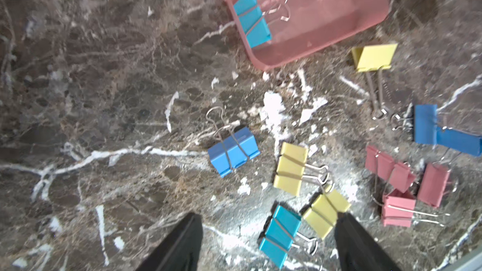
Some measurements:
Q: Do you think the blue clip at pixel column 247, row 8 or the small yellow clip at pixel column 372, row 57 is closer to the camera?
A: The blue clip
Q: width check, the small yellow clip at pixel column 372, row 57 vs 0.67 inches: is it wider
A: Yes
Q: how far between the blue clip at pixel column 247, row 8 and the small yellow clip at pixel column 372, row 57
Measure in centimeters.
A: Roughly 17.0 centimeters
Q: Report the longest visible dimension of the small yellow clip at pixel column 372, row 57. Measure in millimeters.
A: Roughly 54 millimeters
